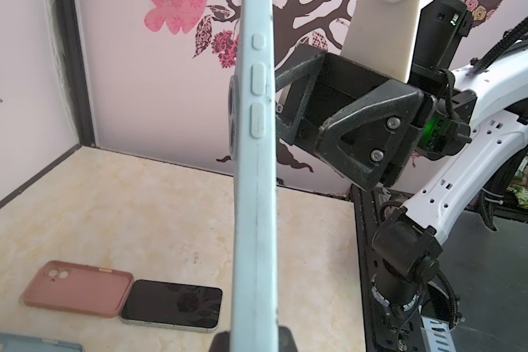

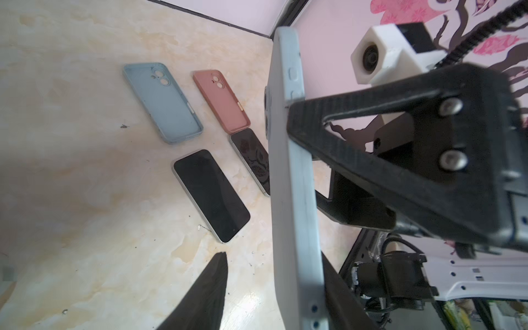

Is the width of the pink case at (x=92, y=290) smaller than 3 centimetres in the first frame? No.
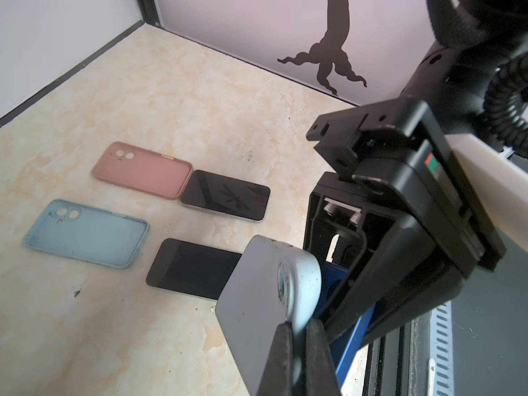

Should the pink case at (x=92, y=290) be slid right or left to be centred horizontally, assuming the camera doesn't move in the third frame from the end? Right.
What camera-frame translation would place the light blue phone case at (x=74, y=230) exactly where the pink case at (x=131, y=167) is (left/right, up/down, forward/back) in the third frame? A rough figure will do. Right by 4 centimetres, up by 10 centimetres, forward by 6 centimetres.
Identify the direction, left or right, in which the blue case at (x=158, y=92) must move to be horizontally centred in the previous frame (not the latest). Right.
